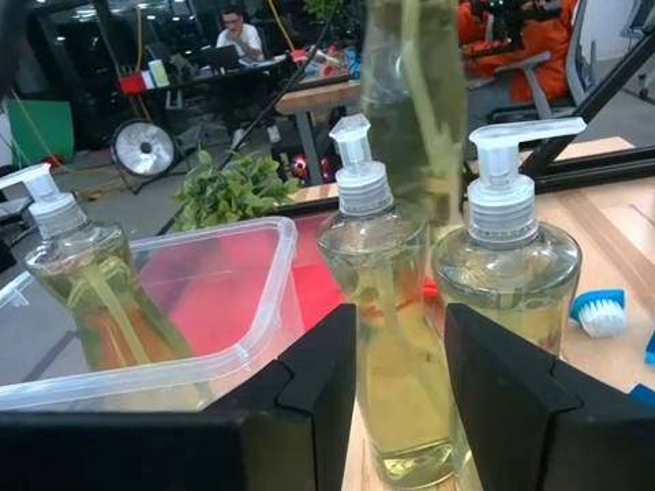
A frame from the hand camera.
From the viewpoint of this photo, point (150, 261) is 420 mm away.
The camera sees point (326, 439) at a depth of 69 mm.
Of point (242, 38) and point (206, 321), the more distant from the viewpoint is point (242, 38).
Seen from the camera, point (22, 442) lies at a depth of 36 mm.
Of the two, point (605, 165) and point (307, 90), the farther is point (307, 90).
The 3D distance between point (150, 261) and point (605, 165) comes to 622 mm.
